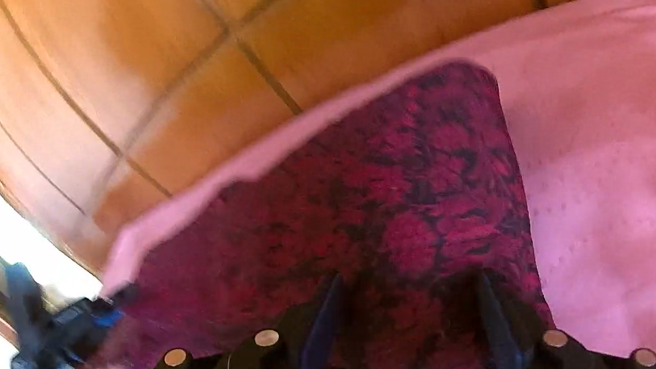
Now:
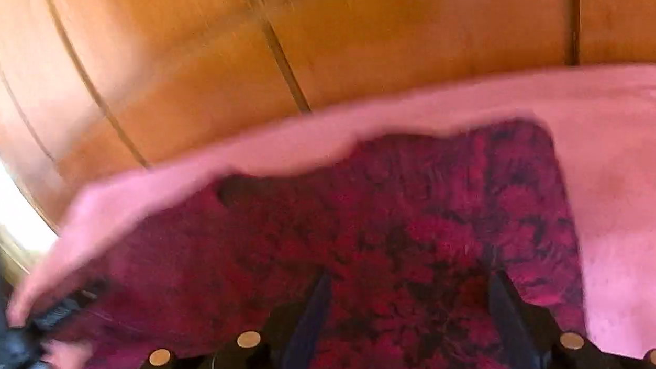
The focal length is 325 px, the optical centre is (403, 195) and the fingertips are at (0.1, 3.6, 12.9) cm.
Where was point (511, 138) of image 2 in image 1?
[443, 82]
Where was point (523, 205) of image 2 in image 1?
[455, 142]
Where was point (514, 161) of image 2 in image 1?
[445, 102]
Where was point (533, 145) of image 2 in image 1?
[466, 83]
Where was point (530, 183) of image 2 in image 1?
[461, 119]
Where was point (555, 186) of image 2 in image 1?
[490, 117]
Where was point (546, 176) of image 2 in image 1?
[478, 109]
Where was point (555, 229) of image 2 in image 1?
[488, 159]
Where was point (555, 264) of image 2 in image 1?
[488, 193]
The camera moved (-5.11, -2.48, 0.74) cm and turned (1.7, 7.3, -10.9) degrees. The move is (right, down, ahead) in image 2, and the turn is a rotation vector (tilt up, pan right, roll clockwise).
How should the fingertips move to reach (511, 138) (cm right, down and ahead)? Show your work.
Same point in image 1: (443, 82)
Lens distortion: small
Corrected for the turn = (443, 82) rotated by (-1.7, -7.3, 10.9) degrees = (421, 99)
Disparity in x = 421 - 511 = -90 px
Pixels from centre = 421 - 403 = 18 px
Depth = (focal length · move right - pixels from centre · move ahead) / disparity = (325 · (-5.11) - 18 · 0.74) / (-90) = (-1660.75 - 13.32) / (-90) = -1674.07 / (-90) = 18.6 cm
Right of the camera ≈ 6.5 cm
Down from the camera ≈ -3.4 cm
From the fingertips = (right, down, depth) - fingertips = (6.5, -3.4, 18.6) - (0.1, 3.6, 12.9) = (6.4, -7.0, 5.7) cm
If I closed now, would that point be between the fingertips? no
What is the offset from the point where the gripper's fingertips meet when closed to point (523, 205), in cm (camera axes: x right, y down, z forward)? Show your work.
Same point in image 1: (455, 142)
Lens distortion: small
Corrected for the turn = (455, 142) rotated by (-1.7, -7.3, 10.9) degrees = (421, 159)
Disparity in x = 421 - 523 = -102 px
Pixels from centre = 421 - 403 = 18 px
Depth = (focal length · move right - pixels from centre · move ahead) / disparity = (325 · (-5.11) - 18 · 0.74) / (-102) = (-1660.75 - 13.32) / (-102) = -1674.07 / (-102) = 16.4 cm
Right of the camera ≈ 6.3 cm
Down from the camera ≈ 0.5 cm
From the fingertips = (right, down, depth) - fingertips = (6.3, 0.5, 16.4) - (0.1, 3.6, 12.9) = (6.2, -3.1, 3.5) cm
If I closed now, would that point be between the fingertips? no
